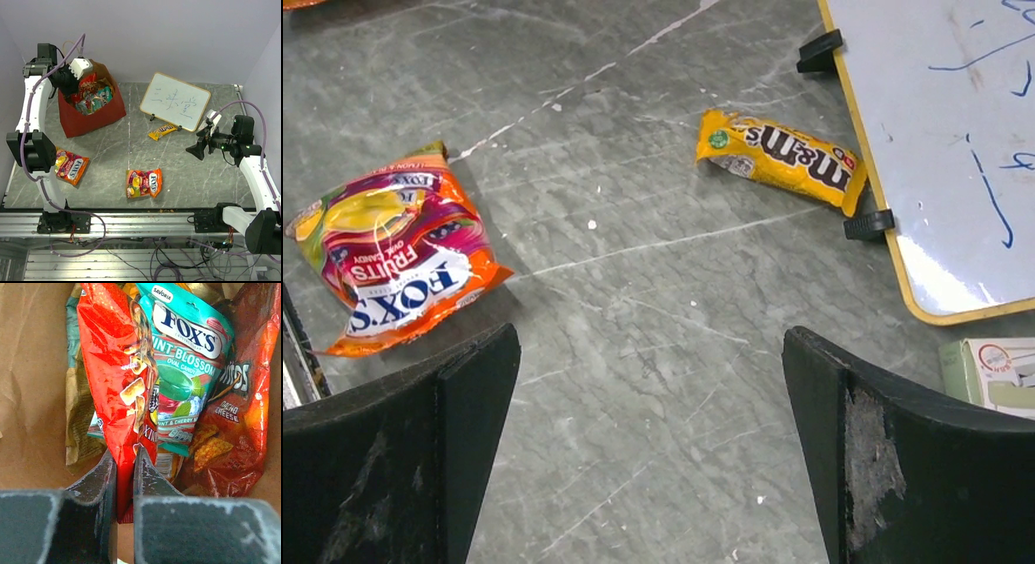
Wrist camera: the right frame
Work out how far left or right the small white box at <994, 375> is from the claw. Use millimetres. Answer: 193 millimetres right
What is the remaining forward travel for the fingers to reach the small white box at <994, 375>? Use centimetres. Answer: about 4.4 centimetres
